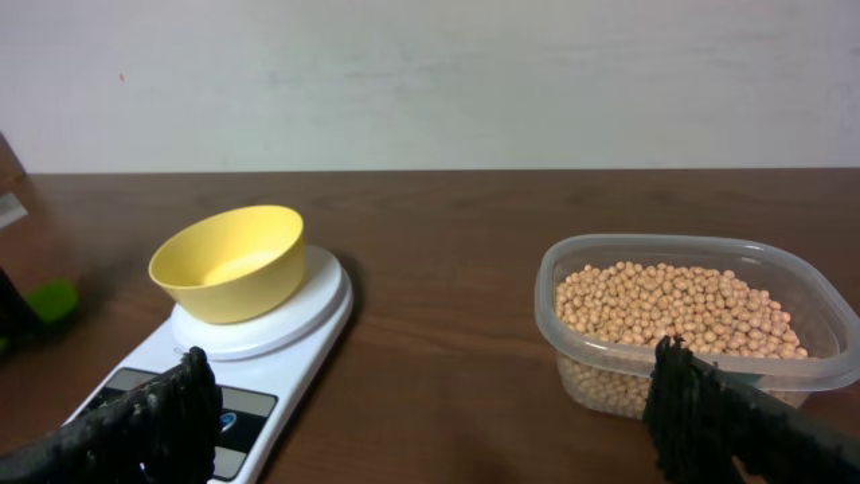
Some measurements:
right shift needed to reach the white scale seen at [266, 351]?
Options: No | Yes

No

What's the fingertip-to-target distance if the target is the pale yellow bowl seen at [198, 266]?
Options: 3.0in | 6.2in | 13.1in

13.1in

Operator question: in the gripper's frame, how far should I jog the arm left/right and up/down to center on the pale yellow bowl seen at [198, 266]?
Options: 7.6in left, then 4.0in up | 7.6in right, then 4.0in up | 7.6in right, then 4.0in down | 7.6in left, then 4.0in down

7.6in left, then 4.0in down

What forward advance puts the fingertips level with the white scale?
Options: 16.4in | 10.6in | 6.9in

6.9in

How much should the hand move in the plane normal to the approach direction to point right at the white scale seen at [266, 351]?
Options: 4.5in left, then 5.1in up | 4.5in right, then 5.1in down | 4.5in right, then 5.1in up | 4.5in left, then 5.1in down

4.5in left, then 5.1in down

